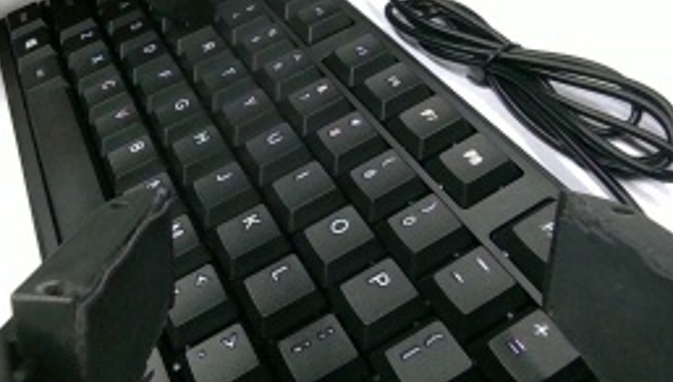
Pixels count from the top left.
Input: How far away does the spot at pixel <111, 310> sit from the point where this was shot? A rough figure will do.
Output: 7 cm
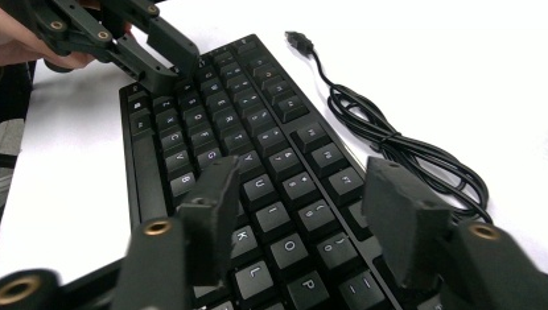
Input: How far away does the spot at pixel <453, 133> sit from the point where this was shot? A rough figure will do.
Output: 18 cm
